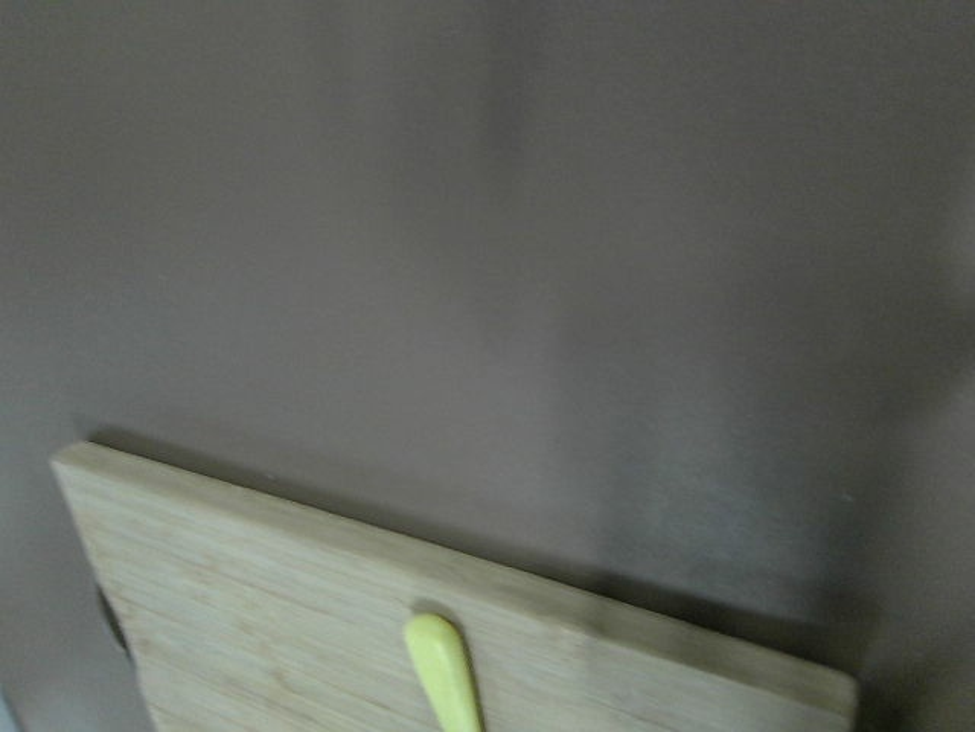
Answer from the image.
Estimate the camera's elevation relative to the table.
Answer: It's 17.4 centimeters up.
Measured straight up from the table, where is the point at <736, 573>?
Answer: Its height is 0.0 centimeters.
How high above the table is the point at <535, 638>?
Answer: It's 1.7 centimeters up.
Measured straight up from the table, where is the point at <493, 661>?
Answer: It's 1.7 centimeters up.
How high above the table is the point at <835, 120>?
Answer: Its height is 0.0 centimeters.
